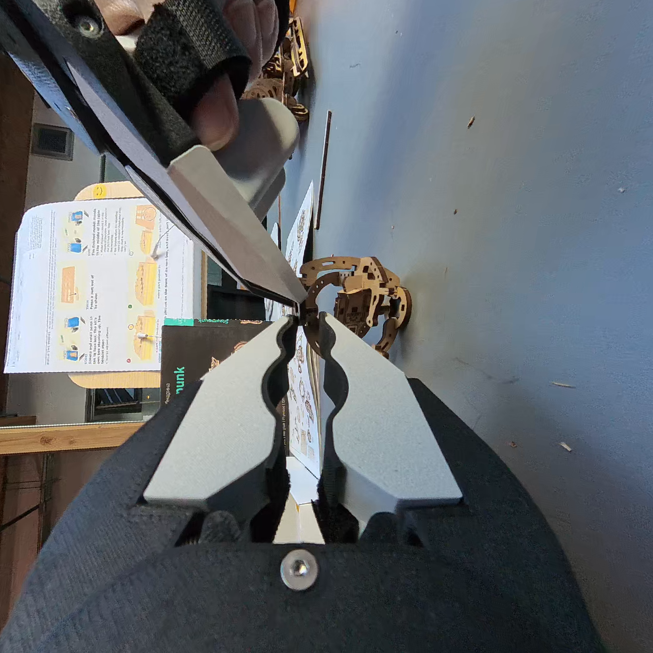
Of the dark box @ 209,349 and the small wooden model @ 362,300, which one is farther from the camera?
The dark box

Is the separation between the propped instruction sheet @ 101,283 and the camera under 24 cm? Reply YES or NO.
NO

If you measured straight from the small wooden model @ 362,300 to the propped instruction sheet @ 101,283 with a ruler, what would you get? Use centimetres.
51.9 cm

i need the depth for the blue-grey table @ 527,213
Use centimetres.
10.3 cm

